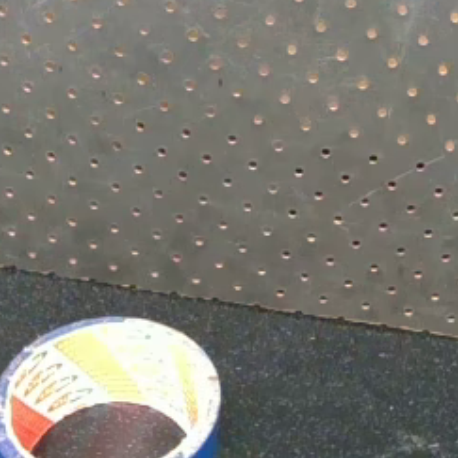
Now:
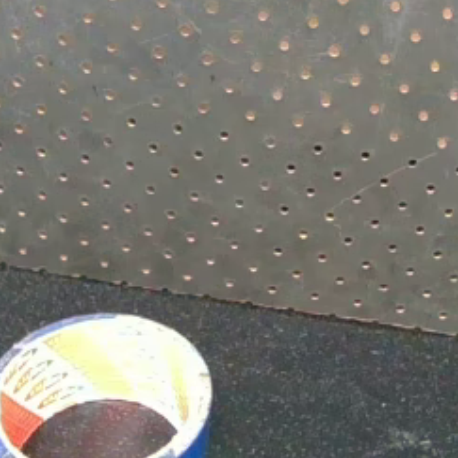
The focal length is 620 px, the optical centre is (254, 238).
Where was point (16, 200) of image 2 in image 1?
[25, 204]
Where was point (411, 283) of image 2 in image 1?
[419, 286]
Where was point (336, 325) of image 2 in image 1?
[344, 328]
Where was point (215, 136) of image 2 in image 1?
[223, 140]
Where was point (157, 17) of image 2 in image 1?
[165, 22]
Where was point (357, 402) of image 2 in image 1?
[365, 405]
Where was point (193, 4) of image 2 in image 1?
[201, 9]
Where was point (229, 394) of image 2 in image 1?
[237, 398]
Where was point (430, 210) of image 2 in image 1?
[439, 213]
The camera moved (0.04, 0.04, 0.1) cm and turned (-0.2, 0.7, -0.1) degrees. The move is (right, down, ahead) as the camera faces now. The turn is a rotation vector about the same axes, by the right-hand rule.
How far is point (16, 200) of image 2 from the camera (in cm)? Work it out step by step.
Same point in image 1: (25, 204)
Lens distortion: small
With the camera's turn undone = (25, 204) rotated by (0.2, -0.7, 0.1) degrees = (16, 201)
Shift in y = 201 - 200 = 1 px, too small to triangulate
Depth ≈ 36.6 cm
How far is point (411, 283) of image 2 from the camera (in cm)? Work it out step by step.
Same point in image 1: (419, 286)
Lens distortion: small
With the camera's turn undone = (419, 286) rotated by (0.2, -0.7, 0.1) degrees = (411, 284)
Shift in y = 284 - 283 = 1 px, too small to triangulate
Depth ≈ 36.1 cm
